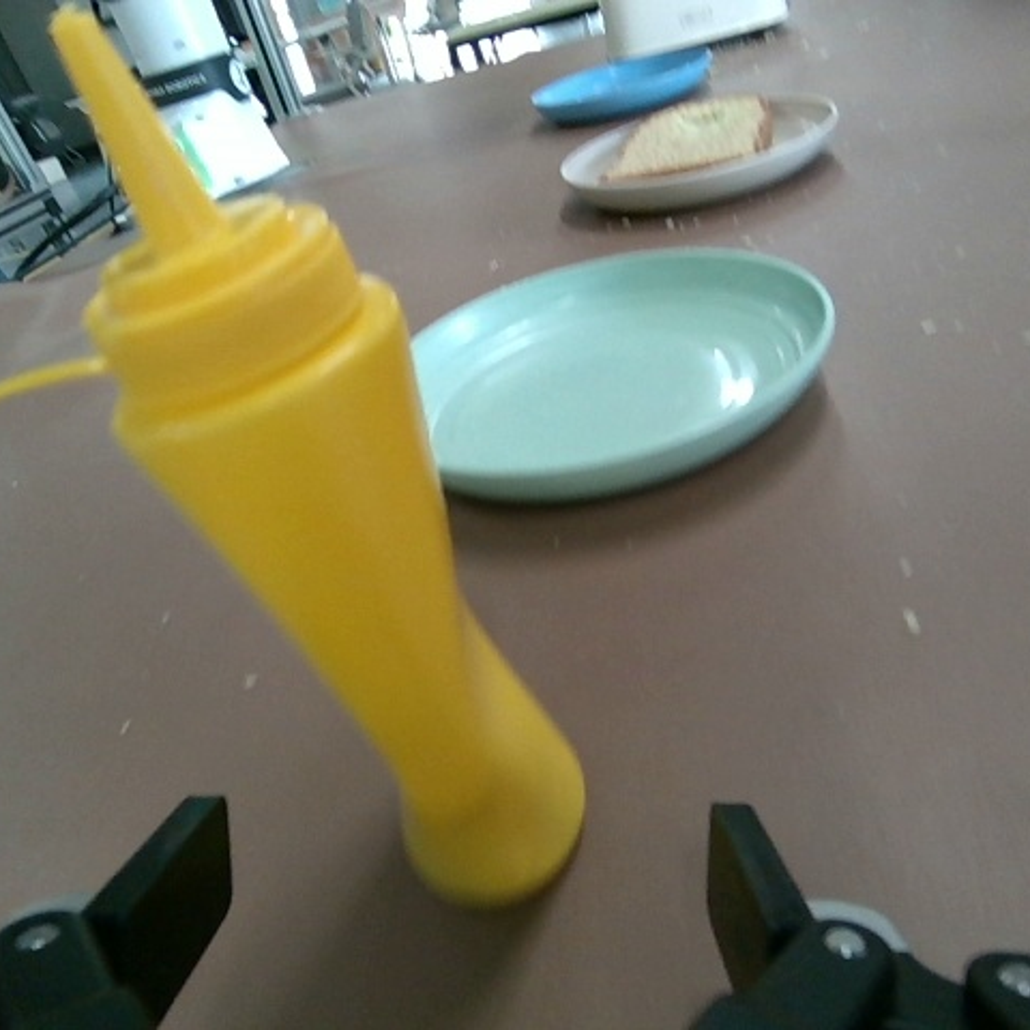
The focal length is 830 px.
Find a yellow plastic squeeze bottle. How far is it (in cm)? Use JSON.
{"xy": [256, 355], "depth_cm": 11.0}
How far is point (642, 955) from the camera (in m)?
0.171
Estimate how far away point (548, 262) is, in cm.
53.9
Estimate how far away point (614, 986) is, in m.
0.168
